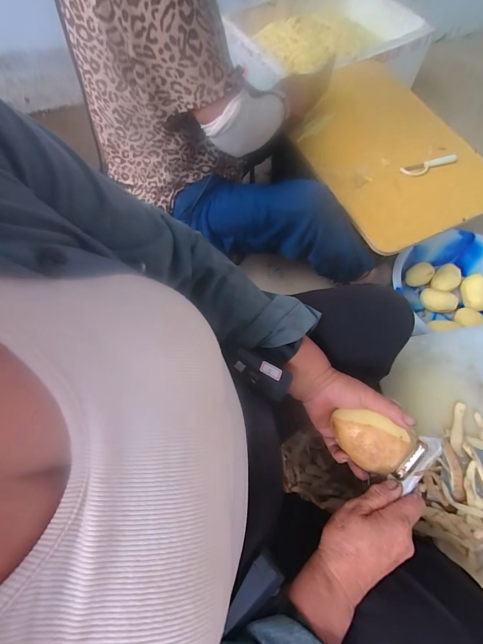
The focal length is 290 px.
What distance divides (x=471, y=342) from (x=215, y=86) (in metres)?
0.61

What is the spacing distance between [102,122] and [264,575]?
2.270 feet

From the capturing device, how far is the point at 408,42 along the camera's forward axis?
0.93 metres

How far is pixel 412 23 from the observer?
3.447 feet

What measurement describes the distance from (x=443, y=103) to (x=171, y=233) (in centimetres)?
155.0

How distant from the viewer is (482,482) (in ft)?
1.40

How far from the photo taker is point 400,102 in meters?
0.76

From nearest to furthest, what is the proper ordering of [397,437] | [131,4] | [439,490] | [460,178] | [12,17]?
[397,437], [131,4], [439,490], [460,178], [12,17]

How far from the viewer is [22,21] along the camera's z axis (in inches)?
31.54

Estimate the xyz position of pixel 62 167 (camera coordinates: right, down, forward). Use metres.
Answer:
(-0.114, -0.098, 0.195)

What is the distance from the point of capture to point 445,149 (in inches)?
28.85

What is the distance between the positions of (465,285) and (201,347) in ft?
3.09

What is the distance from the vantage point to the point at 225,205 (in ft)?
1.98

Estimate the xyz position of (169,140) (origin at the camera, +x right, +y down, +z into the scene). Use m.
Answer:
(-0.128, -0.322, 0.537)

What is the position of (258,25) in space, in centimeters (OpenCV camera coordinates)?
(5.6, -95.0, 97.3)

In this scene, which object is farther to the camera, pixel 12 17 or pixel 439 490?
pixel 12 17

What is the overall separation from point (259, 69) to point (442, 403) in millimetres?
1007

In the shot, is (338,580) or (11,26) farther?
(11,26)

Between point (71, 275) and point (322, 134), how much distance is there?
817mm

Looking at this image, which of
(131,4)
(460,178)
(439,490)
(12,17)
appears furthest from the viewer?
(12,17)

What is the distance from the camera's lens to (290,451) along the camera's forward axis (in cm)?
69.3

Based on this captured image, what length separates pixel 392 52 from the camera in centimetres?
93.8
